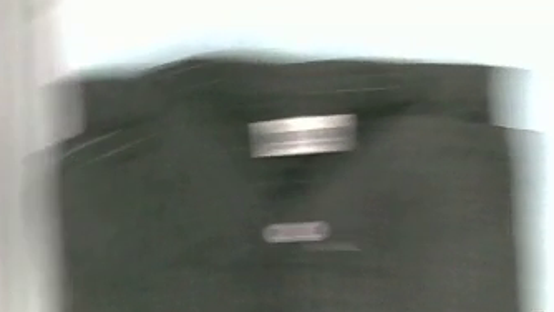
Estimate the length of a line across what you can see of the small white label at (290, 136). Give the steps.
True size ≈ 6.2 cm
Opposite edges: (248, 140), (358, 131)
Apparent size = sqrt((358 - 248)^2 + (140 - 131)^2) = 110 px
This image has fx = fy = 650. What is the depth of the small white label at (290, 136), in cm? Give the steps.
Depth = focal length * true size / apparent size = 650 * 6.2 / 110 = 36.6 cm
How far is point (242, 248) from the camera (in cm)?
36.4
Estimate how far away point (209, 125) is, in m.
0.371
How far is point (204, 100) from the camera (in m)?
0.373
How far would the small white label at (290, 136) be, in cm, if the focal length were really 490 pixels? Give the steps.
Depth = focal length * true size / apparent size = 490 * 6.2 / 110 = 27.6 cm
